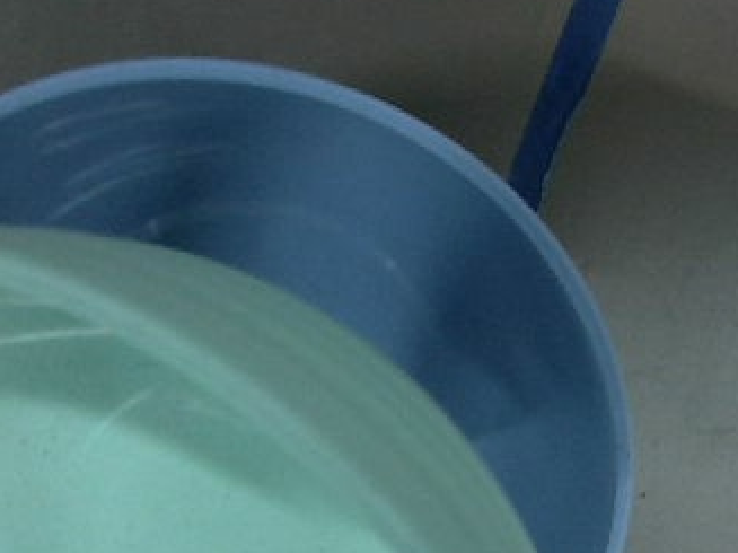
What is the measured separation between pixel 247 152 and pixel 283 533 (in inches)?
3.11

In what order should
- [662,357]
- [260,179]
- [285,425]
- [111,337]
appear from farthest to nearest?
[662,357] → [260,179] → [111,337] → [285,425]

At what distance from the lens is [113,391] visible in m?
0.17

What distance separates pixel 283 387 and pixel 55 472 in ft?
0.21

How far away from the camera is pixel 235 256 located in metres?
0.24

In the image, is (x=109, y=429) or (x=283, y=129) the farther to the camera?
(x=283, y=129)

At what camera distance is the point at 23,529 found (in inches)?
7.13

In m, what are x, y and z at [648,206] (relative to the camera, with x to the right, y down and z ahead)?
(0.066, -0.017, 0.245)

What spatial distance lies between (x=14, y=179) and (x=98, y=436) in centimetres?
5.0

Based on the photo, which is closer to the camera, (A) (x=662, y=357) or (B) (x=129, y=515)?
(B) (x=129, y=515)

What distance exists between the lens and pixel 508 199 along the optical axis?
0.577ft

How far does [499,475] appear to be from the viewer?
227 mm

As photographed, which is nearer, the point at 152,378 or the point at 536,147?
the point at 152,378

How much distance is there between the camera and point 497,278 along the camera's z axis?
0.698ft

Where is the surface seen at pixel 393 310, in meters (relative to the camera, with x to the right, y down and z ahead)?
(0.006, 0.008, 0.237)

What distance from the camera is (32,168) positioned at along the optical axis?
196 mm

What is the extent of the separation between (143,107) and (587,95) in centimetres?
10.3

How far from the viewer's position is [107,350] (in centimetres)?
17.1

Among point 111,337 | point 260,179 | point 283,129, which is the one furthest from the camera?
point 260,179

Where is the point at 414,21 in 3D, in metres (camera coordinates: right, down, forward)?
(0.010, -0.056, 0.236)

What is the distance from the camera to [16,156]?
0.621 feet

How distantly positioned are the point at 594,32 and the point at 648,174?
0.04 m

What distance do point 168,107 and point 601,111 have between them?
0.335 ft
